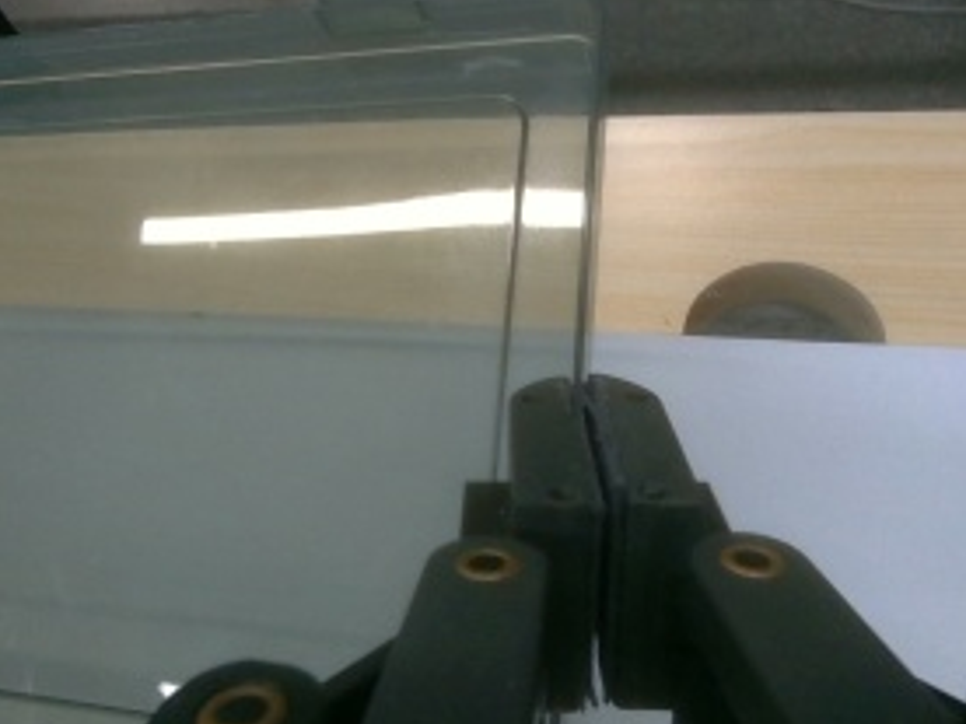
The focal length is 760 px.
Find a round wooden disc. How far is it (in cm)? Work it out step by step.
Location: (785, 306)
Edge pixels: (694, 302), (869, 302)
Span in the image = 869 - 694 = 175 px
True span ≈ 4.4 cm
Depth = focal length × true span / span in the image = 760 × 4.4 / 175 = 19.1 cm
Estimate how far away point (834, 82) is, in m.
1.123
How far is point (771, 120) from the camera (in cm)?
22.9
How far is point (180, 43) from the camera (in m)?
0.268
